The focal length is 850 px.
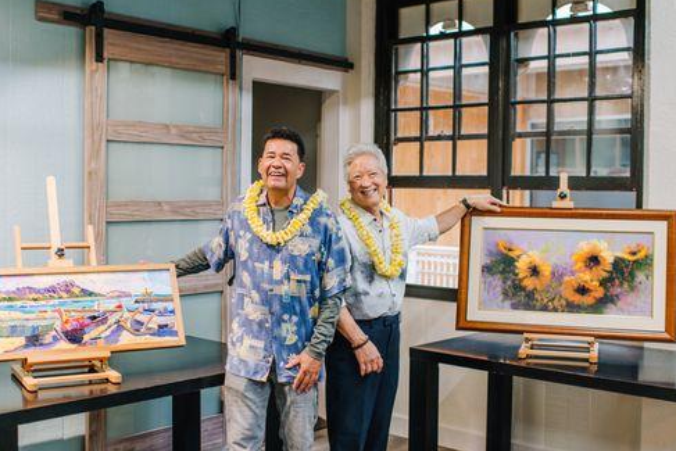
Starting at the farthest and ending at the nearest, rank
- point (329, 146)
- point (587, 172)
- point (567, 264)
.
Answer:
point (329, 146) → point (587, 172) → point (567, 264)

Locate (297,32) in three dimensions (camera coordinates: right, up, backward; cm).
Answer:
(-23, 111, -490)

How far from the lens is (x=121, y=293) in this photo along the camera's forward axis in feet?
10.5

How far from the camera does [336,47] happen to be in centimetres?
516

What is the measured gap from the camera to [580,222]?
3567 mm

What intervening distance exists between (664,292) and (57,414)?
234 centimetres

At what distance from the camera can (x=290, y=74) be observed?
4834 millimetres

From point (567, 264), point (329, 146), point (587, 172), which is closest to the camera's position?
point (567, 264)

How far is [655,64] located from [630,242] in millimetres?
943

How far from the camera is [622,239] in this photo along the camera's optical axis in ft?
11.5

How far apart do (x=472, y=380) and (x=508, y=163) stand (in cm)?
121

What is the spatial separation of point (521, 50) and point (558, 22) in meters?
0.27

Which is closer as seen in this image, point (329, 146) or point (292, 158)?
point (292, 158)

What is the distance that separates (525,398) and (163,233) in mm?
2090

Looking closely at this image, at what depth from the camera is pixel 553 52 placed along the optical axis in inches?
175

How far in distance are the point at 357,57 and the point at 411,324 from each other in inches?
64.3

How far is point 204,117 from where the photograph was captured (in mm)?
4397

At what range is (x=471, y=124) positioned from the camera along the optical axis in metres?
4.77

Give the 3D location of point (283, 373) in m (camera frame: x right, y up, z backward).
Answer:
(-0.19, -0.52, -2.99)

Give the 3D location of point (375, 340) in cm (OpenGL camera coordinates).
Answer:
(16, -48, -357)

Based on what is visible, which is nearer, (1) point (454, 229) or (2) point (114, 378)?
(2) point (114, 378)

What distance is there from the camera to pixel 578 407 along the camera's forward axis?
4368 mm

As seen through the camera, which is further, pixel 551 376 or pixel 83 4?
pixel 83 4
